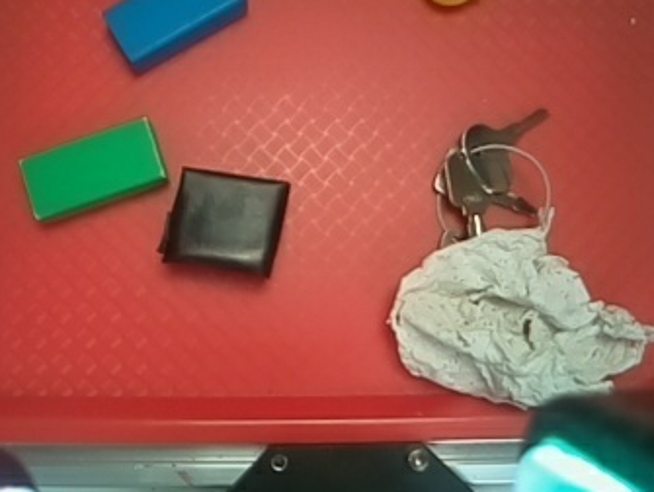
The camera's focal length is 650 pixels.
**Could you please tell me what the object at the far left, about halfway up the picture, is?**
It is a green rectangular block.

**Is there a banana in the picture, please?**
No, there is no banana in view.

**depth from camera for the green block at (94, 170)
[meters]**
0.278 m

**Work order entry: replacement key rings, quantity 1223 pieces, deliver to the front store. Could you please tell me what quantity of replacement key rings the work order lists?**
1223 pieces

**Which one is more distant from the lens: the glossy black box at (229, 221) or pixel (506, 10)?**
Pixel (506, 10)

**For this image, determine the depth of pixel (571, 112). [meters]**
0.311 m

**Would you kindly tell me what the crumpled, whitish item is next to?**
The crumpled, whitish item is next to a bunch of keys on a ring.

